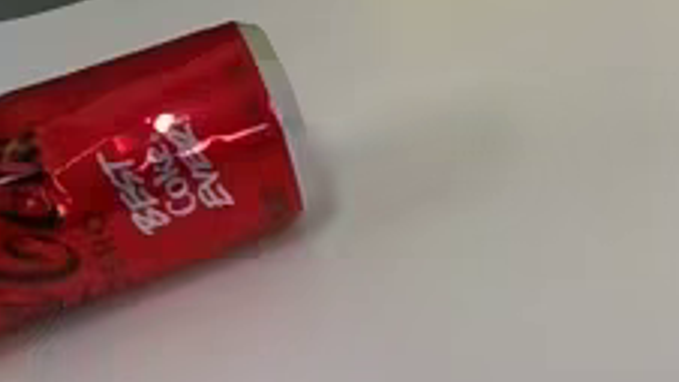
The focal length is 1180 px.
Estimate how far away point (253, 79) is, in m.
0.276
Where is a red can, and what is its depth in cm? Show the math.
Location: (13, 209)
Edge pixels: (36, 84), (111, 291)
Size in pixels = √((111 - 36)² + (291 - 84)²) = 220 px
Physical size ≈ 5.2 cm
Distance = focal length · physical size / size in pixels = 1180 · 5.2 / 220 = 27.9 cm
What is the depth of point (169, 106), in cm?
27.2
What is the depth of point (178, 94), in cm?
27.4
